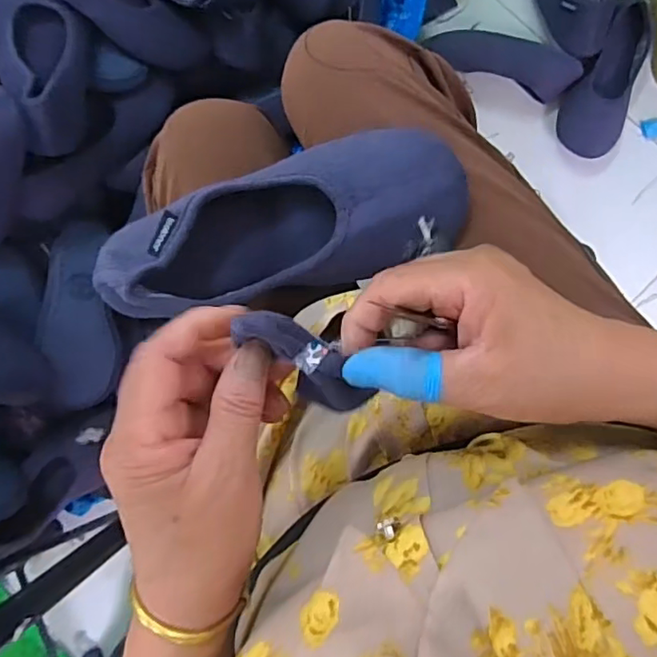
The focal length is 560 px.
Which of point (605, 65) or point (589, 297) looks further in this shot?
point (605, 65)

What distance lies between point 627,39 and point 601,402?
776 millimetres

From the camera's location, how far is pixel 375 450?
0.340 metres

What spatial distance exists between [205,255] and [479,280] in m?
0.232

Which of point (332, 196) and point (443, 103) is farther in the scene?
point (443, 103)

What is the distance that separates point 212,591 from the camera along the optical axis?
254 mm

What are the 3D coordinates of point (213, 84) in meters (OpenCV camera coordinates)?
(-0.155, -0.337, 0.756)

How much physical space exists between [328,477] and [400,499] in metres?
0.085

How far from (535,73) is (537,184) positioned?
17.0cm

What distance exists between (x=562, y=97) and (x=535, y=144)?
3.14 inches

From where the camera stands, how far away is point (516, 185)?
408 mm

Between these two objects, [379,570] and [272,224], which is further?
[272,224]

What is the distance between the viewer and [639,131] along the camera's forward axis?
810 millimetres

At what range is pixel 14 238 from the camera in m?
0.759

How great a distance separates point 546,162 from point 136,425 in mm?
789

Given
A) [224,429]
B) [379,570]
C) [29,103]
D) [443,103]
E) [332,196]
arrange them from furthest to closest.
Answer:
[29,103], [443,103], [332,196], [224,429], [379,570]

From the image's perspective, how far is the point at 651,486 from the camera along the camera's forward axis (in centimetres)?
21.0

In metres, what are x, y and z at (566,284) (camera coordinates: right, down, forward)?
(0.176, -0.033, 0.394)

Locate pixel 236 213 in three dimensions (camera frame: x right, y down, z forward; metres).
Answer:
(-0.062, -0.082, 0.393)

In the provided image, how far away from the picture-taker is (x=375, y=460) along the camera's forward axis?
34.4cm

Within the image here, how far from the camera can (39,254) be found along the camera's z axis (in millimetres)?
774

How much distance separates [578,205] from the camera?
33.37 inches

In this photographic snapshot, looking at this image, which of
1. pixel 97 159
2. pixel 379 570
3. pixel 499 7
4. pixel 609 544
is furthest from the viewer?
pixel 499 7
